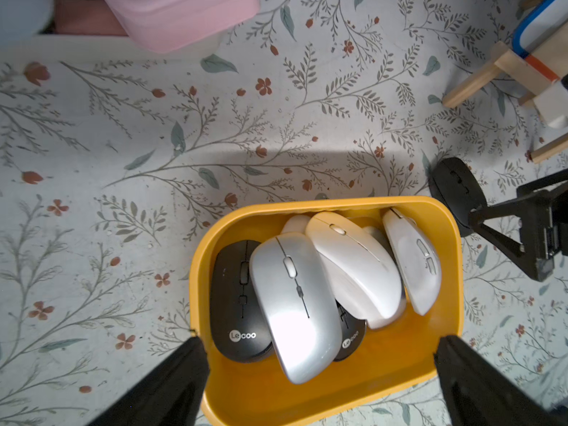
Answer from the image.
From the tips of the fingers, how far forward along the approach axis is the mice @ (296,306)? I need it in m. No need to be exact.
0.07m

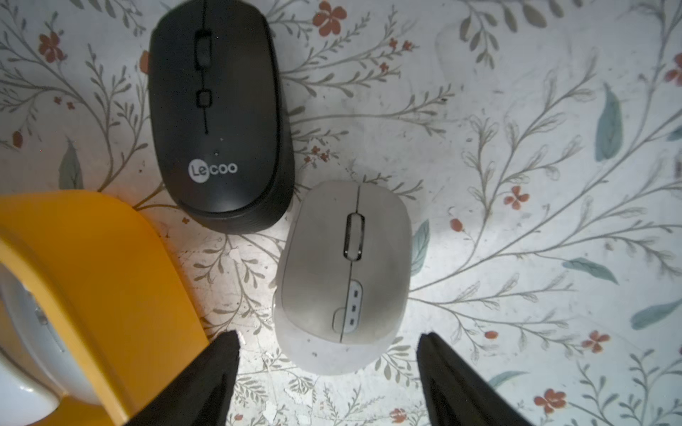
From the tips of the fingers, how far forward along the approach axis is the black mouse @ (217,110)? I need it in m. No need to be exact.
0.05m

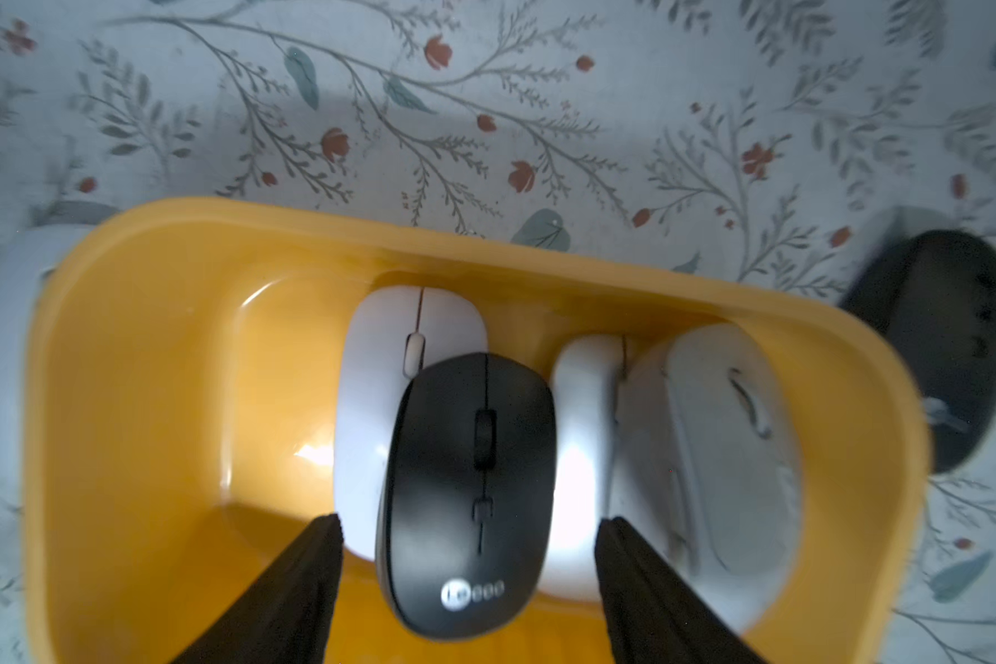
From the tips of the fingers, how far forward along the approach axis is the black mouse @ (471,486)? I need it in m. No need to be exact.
0.02m

